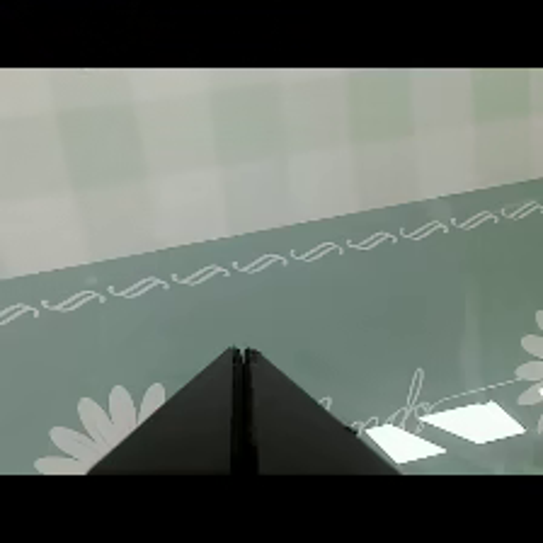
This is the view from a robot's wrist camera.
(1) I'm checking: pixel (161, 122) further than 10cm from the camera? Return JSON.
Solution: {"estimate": true}
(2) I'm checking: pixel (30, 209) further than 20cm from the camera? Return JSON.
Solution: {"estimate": true}
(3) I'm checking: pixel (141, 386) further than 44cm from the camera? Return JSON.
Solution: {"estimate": false}
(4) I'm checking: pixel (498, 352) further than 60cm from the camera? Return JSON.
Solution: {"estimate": false}
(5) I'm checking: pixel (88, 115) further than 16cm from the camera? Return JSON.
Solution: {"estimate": true}
